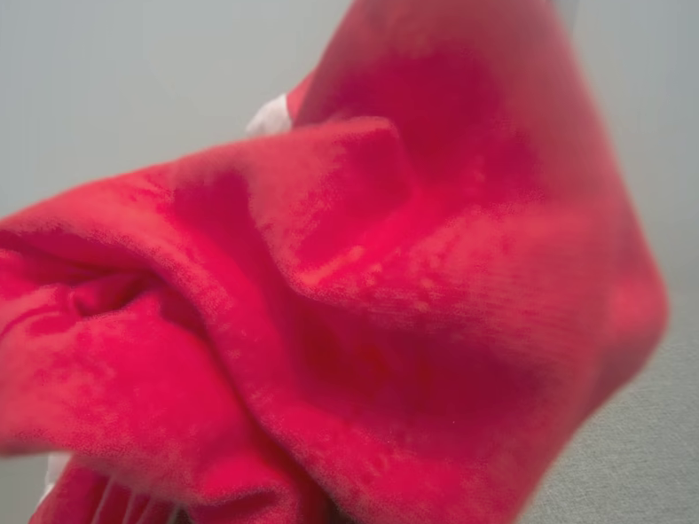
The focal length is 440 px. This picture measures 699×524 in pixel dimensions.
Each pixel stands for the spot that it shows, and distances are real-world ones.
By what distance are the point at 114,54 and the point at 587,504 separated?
0.695 meters

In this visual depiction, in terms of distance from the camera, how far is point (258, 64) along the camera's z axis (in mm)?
607

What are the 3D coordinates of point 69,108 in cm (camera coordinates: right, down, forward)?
(-40.7, -22.5, 58.8)

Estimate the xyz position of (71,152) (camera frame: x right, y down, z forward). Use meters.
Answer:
(-0.422, -0.168, 0.615)

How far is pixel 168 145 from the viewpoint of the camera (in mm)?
635

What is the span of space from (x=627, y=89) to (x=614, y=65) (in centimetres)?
4.5

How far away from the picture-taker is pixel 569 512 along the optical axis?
0.257 metres

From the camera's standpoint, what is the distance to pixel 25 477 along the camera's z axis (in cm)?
60.9

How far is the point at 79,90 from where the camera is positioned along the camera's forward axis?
1.905ft

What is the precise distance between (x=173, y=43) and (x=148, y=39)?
0.111 feet

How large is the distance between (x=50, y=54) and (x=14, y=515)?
0.653 meters

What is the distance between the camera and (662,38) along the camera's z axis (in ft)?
2.213

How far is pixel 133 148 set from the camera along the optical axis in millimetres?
628

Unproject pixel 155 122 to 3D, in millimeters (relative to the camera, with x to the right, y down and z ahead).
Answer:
(-286, -207, 617)

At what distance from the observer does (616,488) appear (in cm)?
26.7

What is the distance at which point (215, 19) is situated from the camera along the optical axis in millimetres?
573

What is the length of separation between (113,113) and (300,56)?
0.285 meters
